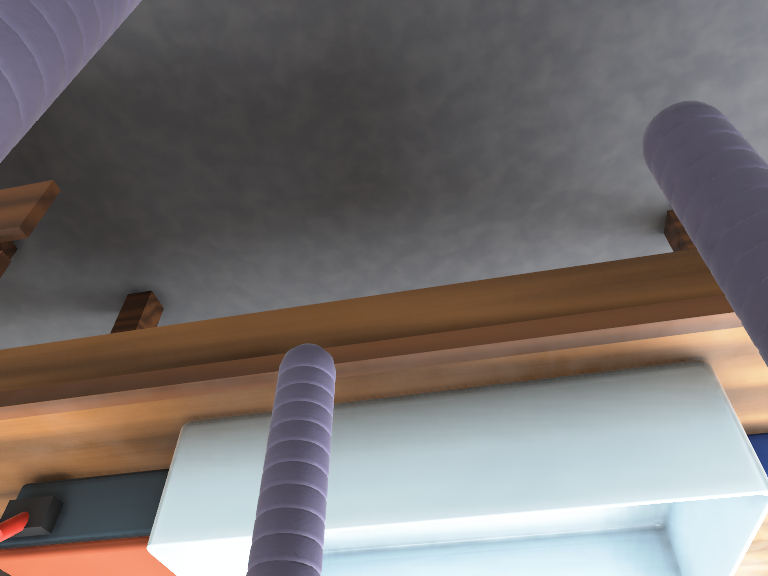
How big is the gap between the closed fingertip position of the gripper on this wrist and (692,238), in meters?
0.068

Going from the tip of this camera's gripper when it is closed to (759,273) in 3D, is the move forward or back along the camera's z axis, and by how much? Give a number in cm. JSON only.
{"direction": "back", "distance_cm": 5.1}

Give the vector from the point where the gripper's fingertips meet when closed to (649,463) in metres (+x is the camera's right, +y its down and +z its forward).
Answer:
(0.125, 0.108, 0.134)

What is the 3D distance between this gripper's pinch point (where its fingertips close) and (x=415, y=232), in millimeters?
1087

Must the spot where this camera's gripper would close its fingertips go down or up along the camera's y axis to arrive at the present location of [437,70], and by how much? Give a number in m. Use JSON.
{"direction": "up", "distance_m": 0.336}

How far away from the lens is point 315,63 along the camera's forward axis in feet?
3.191

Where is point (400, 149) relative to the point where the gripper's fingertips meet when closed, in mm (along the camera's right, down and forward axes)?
(32, -229, 946)

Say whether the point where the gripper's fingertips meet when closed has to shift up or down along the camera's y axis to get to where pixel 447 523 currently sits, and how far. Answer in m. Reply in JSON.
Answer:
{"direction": "down", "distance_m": 0.203}

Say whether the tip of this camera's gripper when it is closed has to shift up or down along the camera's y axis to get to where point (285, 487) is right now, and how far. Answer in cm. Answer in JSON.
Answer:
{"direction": "down", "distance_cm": 7.4}

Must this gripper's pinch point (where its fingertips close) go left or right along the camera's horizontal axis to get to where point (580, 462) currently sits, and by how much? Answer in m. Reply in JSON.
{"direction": "right", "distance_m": 0.096}

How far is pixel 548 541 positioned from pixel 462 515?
21.3 cm

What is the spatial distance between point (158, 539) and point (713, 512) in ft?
0.987

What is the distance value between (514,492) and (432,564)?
0.213 metres

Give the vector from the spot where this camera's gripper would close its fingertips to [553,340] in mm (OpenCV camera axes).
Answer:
(88, 53, 161)

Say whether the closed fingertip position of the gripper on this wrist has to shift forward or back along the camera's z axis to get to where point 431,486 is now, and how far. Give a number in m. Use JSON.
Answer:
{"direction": "forward", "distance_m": 0.148}

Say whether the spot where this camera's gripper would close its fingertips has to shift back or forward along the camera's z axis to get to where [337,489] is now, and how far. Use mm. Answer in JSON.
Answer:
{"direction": "forward", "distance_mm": 158}

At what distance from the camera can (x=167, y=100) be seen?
40.12 inches

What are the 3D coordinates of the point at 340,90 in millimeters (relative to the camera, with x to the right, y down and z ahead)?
(-74, -338, 1005)

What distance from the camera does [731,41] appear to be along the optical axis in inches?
37.21

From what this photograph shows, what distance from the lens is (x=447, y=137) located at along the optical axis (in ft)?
3.500
